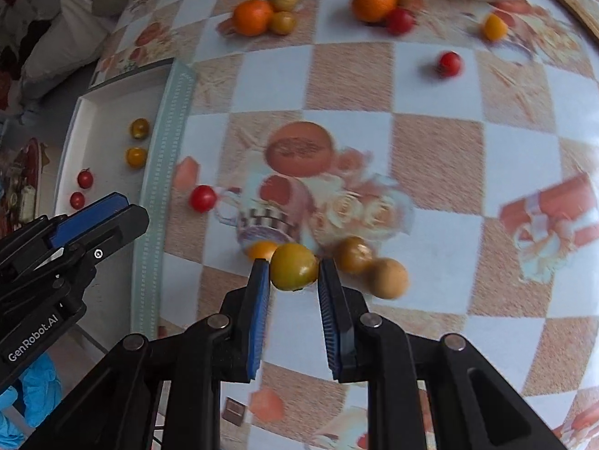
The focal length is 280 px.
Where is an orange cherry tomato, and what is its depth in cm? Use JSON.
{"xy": [262, 249], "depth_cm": 19.1}
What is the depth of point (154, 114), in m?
0.260
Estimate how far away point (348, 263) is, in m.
0.158
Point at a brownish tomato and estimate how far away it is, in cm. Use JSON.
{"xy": [353, 255], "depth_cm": 15.7}
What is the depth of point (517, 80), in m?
0.146
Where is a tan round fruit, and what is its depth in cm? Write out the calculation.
Pixel: (388, 278)
Opposite edges: (377, 297), (396, 260)
Size in pixels = sqrt((396 - 377)^2 + (297 - 260)^2) = 42 px
Real size: about 2.3 cm
Depth = focal length * real size / size in pixels = 280 * 2.3 / 42 = 15.3 cm
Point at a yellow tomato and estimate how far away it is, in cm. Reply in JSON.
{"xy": [294, 267], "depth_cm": 11.3}
